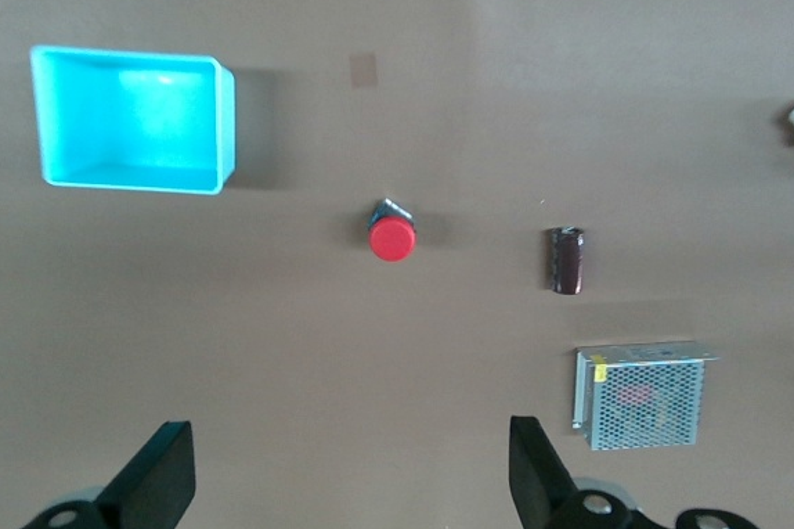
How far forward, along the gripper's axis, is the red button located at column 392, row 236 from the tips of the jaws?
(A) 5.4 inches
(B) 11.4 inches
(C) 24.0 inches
(B) 11.4 inches
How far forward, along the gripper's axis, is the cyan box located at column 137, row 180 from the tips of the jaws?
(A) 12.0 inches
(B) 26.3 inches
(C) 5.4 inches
(A) 12.0 inches
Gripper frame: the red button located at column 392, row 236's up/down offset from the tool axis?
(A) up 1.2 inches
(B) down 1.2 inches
(A) up 1.2 inches
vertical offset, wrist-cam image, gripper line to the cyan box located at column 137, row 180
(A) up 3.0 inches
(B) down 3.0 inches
(A) up 3.0 inches
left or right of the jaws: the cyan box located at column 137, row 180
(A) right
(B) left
(B) left
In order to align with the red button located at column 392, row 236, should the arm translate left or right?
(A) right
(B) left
(A) right
